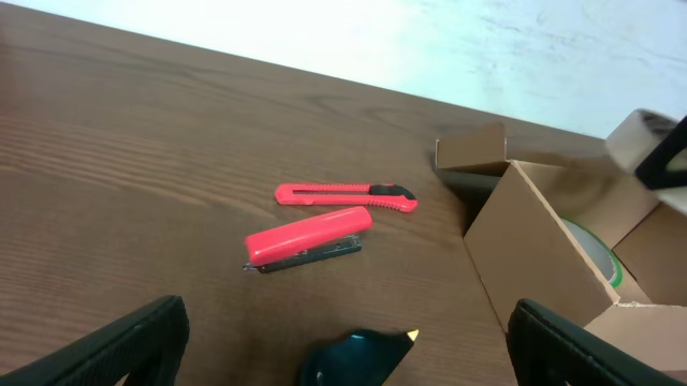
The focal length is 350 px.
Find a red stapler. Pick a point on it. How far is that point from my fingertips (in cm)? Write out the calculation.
Where the fingertips would meet: at (342, 317), depth ≈ 9.5 cm
Red stapler: at (316, 239), depth ≈ 27.2 cm
Ahead = object depth - fingertip depth = 27.2 - 9.5 = 17.7 cm
Right of the fingertips ≈ -2.3 cm
Down from the fingertips ≈ 0.2 cm
Distance = √(ahead² + right² + down²) = √(17.7² + (-2.3)² + 0.2²) = 17.8 cm
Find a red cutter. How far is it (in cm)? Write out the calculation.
Location: (390, 196)
Opposite edges: (276, 190), (415, 199)
Size in pixels = √((415 - 276)² + (199 - 190)²) = 139 px
Physical size ≈ 14.4 cm
Depth = focal length · physical size / size in pixels = 350 · 14.4 / 139 = 36.3 cm
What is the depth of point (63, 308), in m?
0.221
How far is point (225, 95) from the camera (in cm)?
46.7
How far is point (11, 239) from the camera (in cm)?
24.8
